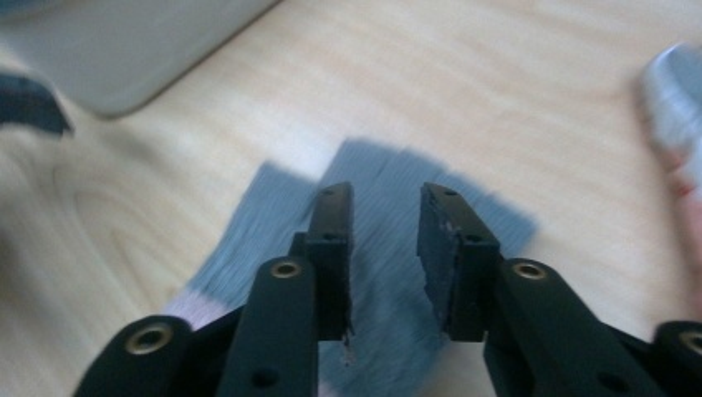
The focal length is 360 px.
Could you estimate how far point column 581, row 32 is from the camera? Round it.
9 inches
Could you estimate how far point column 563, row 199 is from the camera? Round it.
7 inches
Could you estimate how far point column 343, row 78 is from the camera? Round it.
9 inches
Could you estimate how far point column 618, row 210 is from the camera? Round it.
6 inches
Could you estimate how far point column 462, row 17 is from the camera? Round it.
10 inches
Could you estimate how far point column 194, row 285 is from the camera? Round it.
6 inches
